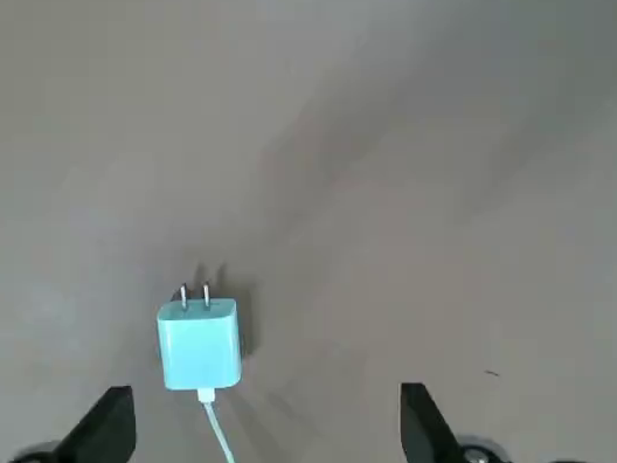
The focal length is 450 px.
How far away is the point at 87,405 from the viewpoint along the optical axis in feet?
0.917

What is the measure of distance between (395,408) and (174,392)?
0.463 feet

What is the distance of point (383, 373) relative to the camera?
287 millimetres

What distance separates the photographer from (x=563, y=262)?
0.275m

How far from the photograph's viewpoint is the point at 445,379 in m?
0.291

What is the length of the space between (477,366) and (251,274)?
0.155 m

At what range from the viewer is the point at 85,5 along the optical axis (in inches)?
8.76

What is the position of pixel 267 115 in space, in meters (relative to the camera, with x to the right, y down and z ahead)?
(-0.022, -0.063, 0.242)

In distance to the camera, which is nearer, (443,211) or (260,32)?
(260,32)

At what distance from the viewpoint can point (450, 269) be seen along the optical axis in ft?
0.892

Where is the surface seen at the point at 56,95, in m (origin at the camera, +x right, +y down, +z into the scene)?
(-0.133, -0.072, 0.233)

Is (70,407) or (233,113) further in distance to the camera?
(70,407)

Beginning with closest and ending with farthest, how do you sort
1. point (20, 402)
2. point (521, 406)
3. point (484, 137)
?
point (484, 137) → point (20, 402) → point (521, 406)

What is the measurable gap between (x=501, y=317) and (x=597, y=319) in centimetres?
6.2

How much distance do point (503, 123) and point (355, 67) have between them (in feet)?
0.288

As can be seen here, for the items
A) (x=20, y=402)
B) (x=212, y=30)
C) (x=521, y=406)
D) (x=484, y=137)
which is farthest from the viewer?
(x=521, y=406)

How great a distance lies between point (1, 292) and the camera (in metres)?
0.258

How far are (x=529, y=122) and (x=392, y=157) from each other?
0.079 metres

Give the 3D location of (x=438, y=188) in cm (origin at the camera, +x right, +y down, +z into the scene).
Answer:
(7.4, -2.4, 25.9)

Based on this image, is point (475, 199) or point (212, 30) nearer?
point (212, 30)

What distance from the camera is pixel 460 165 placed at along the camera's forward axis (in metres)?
0.256

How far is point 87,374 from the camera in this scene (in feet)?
0.900

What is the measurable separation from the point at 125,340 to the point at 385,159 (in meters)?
0.187
